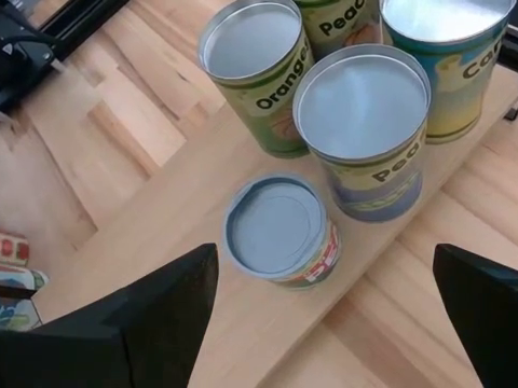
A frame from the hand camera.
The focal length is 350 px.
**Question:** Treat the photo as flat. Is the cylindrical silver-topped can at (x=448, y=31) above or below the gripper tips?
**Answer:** Above

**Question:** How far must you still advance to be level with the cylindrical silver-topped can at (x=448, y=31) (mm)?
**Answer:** 98 mm

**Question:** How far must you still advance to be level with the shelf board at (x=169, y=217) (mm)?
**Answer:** 178 mm

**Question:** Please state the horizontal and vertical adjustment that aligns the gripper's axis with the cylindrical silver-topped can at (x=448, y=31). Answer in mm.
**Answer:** 65 mm to the right, then 72 mm up

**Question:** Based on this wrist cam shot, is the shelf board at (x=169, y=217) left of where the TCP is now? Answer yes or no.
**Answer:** Yes

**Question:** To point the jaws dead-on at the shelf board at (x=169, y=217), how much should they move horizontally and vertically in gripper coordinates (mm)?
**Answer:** 120 mm to the left, then 66 mm down

